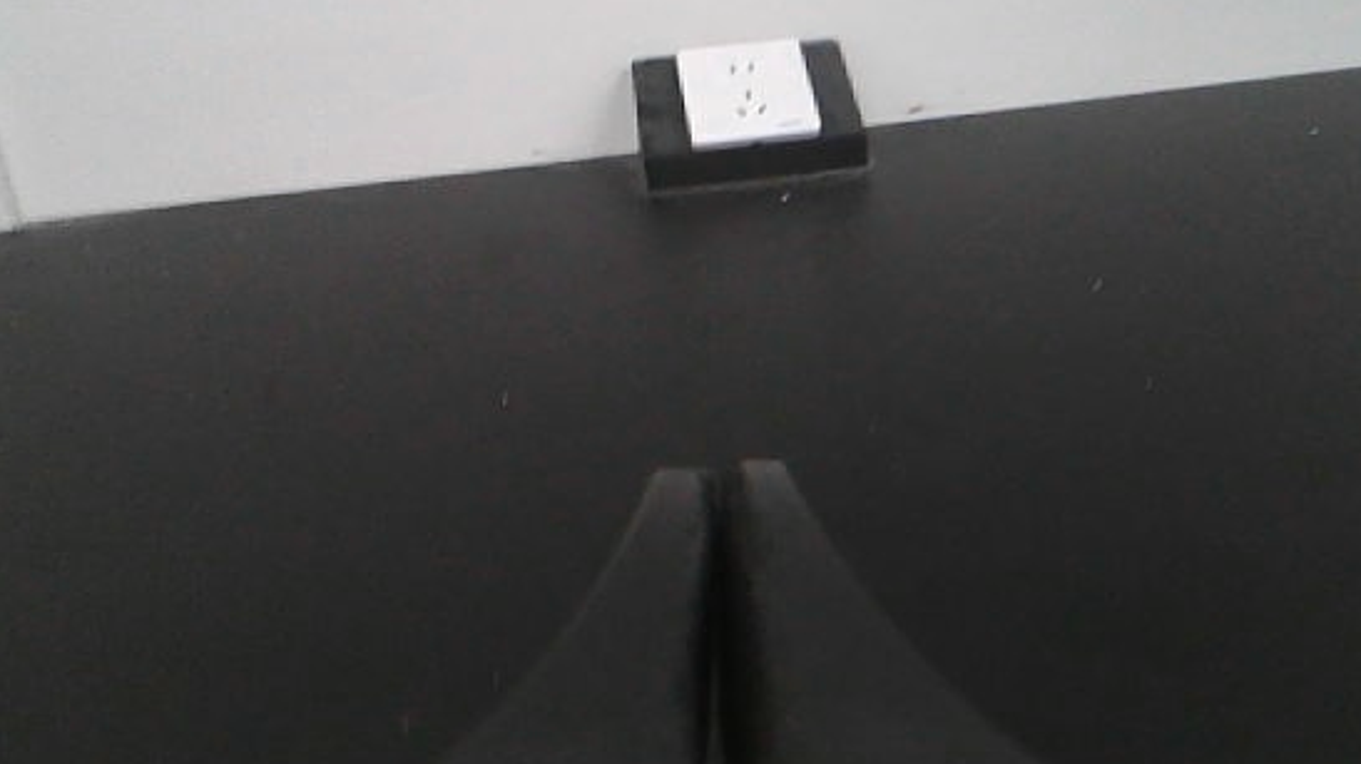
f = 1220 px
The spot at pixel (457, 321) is 0.0 centimetres above the tabletop.
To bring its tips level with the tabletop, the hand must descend 20.1 centimetres.
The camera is 27.5 centimetres above the tabletop.
